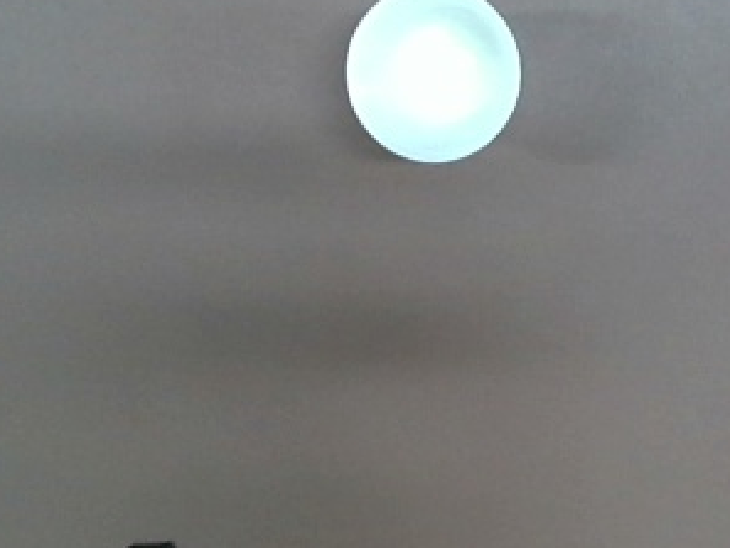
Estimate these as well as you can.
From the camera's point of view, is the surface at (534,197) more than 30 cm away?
Yep.
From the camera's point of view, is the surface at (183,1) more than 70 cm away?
Nope.
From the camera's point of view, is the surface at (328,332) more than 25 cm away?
Yep.
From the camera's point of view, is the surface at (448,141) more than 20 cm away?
Yep.
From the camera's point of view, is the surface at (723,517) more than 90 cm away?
Nope.
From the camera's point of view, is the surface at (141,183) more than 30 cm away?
Yep.
